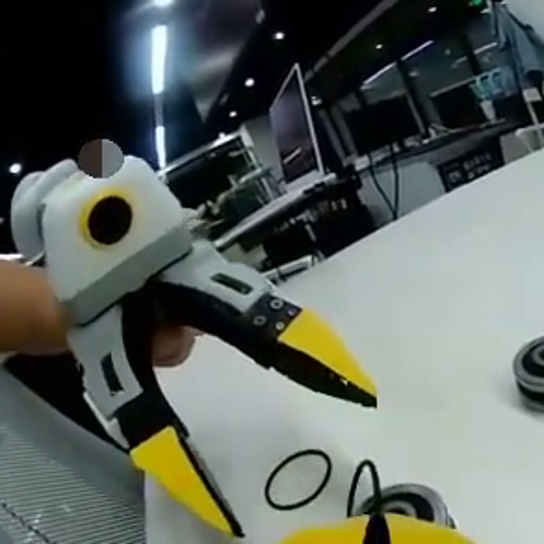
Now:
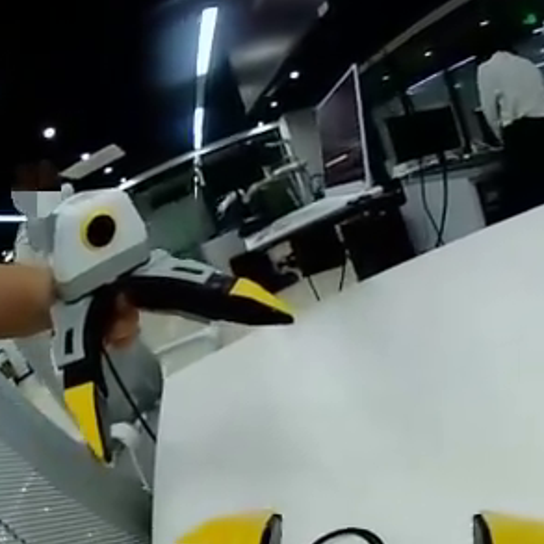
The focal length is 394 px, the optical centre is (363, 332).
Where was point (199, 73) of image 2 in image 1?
[156, 91]
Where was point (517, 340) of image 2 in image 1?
[457, 282]
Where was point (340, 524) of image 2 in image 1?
[301, 447]
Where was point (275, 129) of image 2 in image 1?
[237, 138]
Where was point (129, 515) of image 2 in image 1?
[127, 487]
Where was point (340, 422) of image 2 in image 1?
hidden
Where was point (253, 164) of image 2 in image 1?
[219, 174]
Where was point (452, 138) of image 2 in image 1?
[410, 125]
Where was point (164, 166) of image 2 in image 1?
hidden
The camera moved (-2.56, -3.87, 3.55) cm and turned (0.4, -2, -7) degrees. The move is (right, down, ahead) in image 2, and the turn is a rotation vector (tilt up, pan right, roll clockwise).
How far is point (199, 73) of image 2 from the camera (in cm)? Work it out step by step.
Match in image 1: (156, 91)
Lens distortion: too large to triangulate
Depth by eye ≈ 316.2 cm
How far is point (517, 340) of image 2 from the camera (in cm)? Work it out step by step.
Match in image 1: (457, 282)
Lens distortion: too large to triangulate
Depth by eye ≈ 31.2 cm
